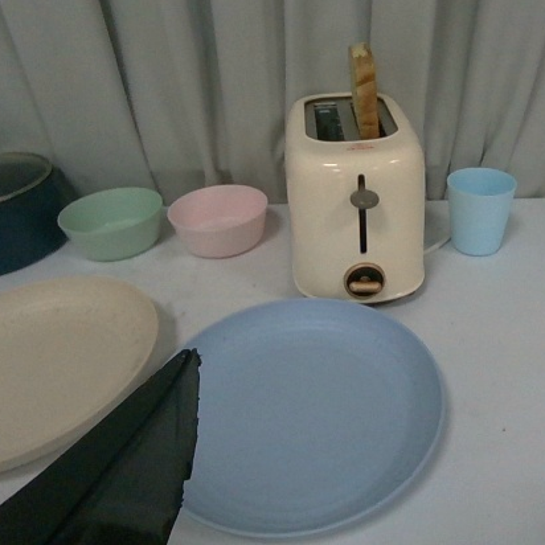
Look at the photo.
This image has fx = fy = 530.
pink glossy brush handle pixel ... not in view
pixel of the blue plate ... [311, 412]
